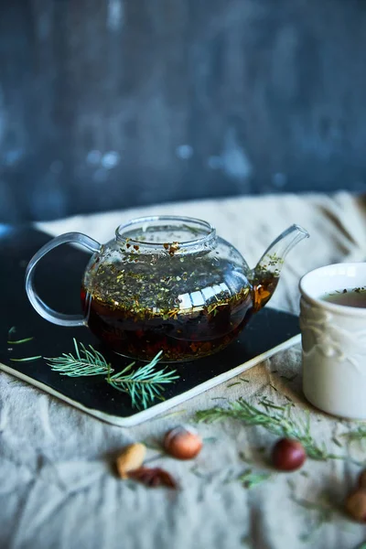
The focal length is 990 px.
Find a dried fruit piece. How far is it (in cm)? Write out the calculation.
Position in the image: (153, 477)
Opposite edges: (130, 472), (176, 482)
Apparent size = √((176 - 130)² + (482 - 472)²) = 47 px
Physical size ≈ 2.7 cm
Depth = focal length × physical size / apparent size = 990 × 2.7 / 47 = 56.9 cm
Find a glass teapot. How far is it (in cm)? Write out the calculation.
Position in the image: (168, 287)
Opposite edges: (28, 296), (278, 276)
Apparent size = √((278 - 28)² + (296 - 276)²) = 251 px
Physical size ≈ 17.2 cm
Depth = focal length × physical size / apparent size = 990 × 17.2 / 251 = 67.8 cm
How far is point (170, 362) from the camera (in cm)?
69.1
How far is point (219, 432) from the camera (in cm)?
61.6
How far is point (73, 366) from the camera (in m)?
0.686
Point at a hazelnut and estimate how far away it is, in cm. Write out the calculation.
Position in the image: (182, 443)
Opposite edges: (164, 440), (201, 446)
Apparent size = √((201 - 164)² + (446 - 440)²) = 37 px
Physical size ≈ 2.3 cm
Depth = focal length × physical size / apparent size = 990 × 2.3 / 37 = 61.5 cm
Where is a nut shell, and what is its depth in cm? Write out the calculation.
Position in the image: (130, 459)
Opposite edges: (118, 474), (143, 444)
Apparent size = √((143 - 118)² + (474 - 444)²) = 39 px
Physical size ≈ 2.3 cm
Depth = focal length × physical size / apparent size = 990 × 2.3 / 39 = 58.4 cm
